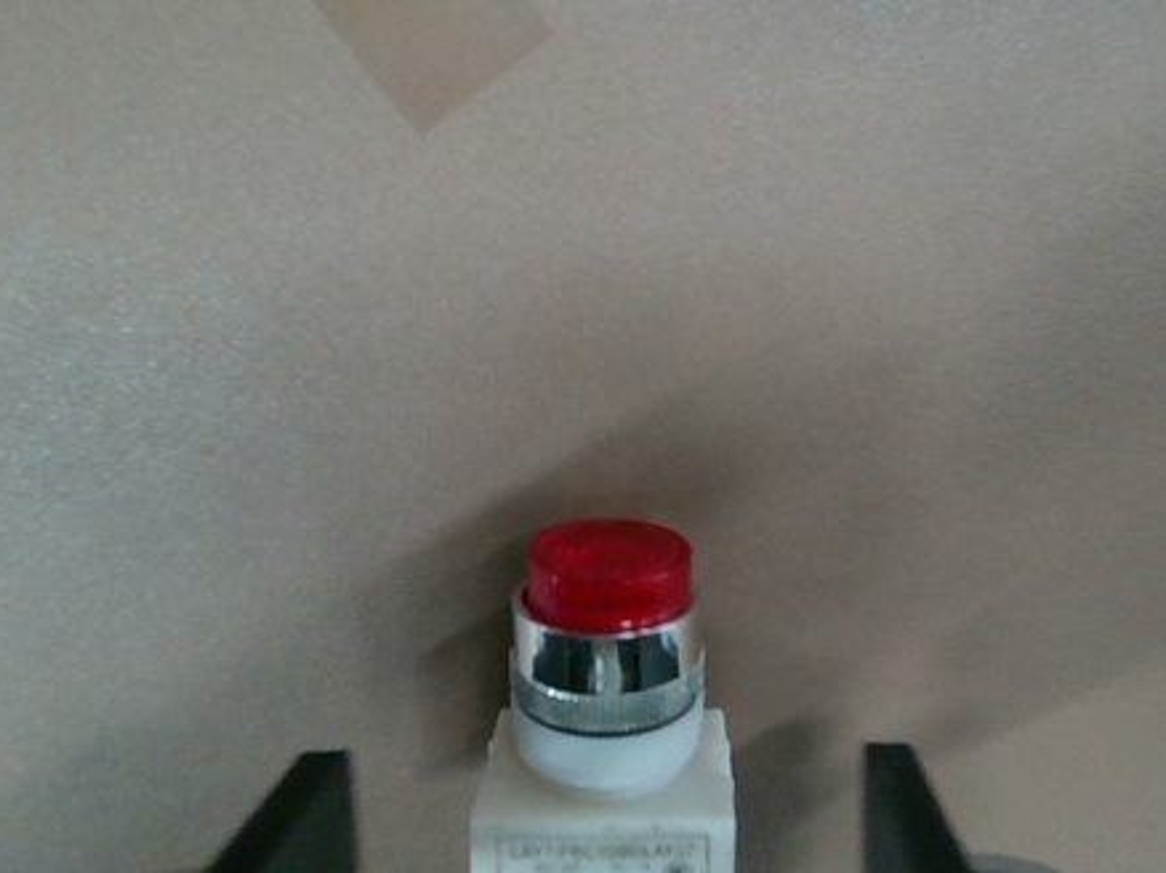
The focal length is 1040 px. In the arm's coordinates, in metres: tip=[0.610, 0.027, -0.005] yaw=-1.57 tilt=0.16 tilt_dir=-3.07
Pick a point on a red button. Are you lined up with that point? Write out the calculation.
Red button: at (600, 576)
Where the gripper would land: (611, 784)
Offset right in the picture ≈ 0.001 m
Offset up in the picture ≈ 0.043 m
Picture right, in the arm's axes = (cos(yaw), sin(yaw)) = (cos(-1.57), sin(-1.57)) = (0.001, -1.000)
Picture up, in the arm's axes = (-sin(yaw), cos(yaw)) = (1.000, 0.001)
Move = offset right × picture right + offset up × picture up = 0.001 × (0.001, -1.000) + 0.043 × (1.000, 0.001) = (0.043, -0.001) m
New position = tip + move = (0.610, 0.027) + (0.043, -0.001) = (0.653, 0.026) m
Distance to move = √(0.043² + (-0.001)²) = 0.043 m
Lined up (within 0.02 m)? 0.043 ≥ 0.02, so no
